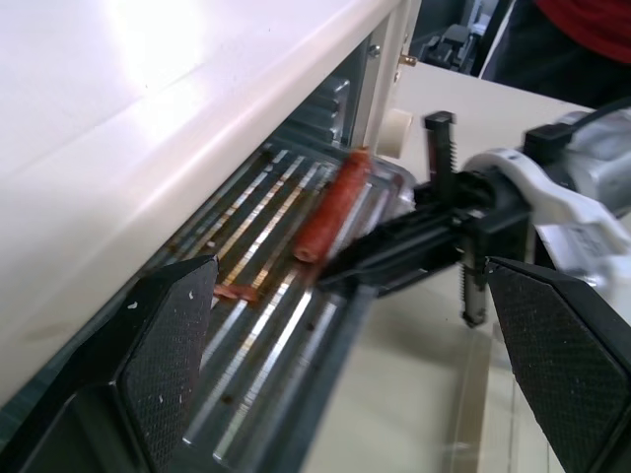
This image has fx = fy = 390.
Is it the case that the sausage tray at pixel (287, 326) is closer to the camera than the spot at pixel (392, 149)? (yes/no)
Yes.

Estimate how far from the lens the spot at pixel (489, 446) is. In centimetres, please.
21.7 centimetres.

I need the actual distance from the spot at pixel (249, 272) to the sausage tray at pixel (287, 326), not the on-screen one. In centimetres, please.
3.7 centimetres.

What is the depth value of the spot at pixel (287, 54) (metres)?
0.115 metres.

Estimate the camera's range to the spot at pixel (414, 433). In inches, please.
8.6 inches.

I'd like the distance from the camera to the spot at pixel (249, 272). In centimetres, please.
19.9 centimetres.

